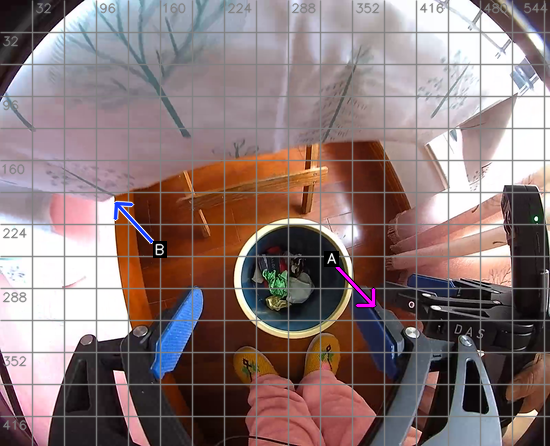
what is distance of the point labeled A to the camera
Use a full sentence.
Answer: As far as I can tell, the point labeled A is 8.6cm from the camera.
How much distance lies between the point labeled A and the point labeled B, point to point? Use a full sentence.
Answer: A straight line from the point labeled A to the point labeled B would be 52.6cm long.
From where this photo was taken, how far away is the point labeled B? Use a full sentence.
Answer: The point labeled B lies at roughly 39.3cm from the camera.
